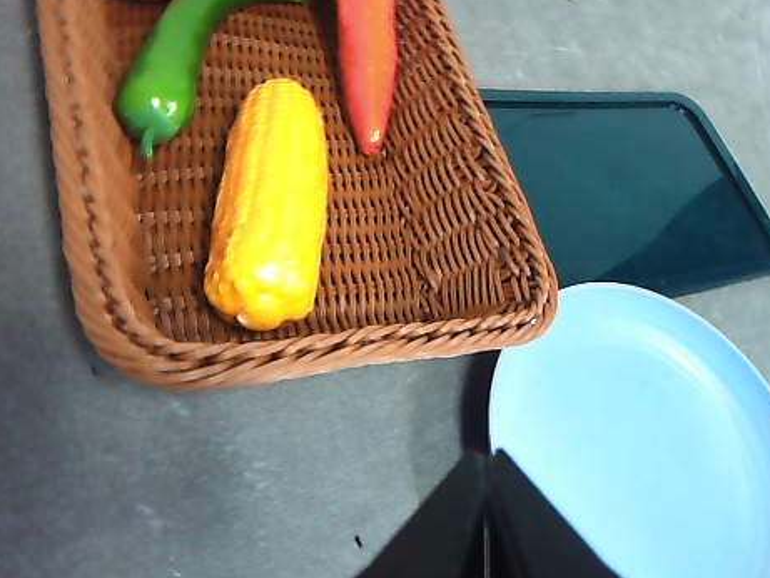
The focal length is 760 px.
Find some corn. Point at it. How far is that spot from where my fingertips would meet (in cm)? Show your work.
Where the fingertips would meet: at (493, 470), depth ~ 12.3 cm
Corn: at (273, 199), depth ~ 31.6 cm
Ahead = object depth - fingertip depth = 31.6 - 12.3 = 19.3 cm
Right of the fingertips ~ -9.0 cm
Down from the fingertips ~ -6.7 cm
Distance = sqrt(ahead**2 + right**2 + down**2) = sqrt(19.3**2 + (-9.0)**2 + (-6.7)**2) = 22.3 cm
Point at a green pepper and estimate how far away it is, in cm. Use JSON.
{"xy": [182, 45], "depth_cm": 36.0}
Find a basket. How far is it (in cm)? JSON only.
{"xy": [441, 221], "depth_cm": 39.1}
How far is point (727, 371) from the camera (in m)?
0.451
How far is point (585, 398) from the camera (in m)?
0.410
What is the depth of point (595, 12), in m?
0.627
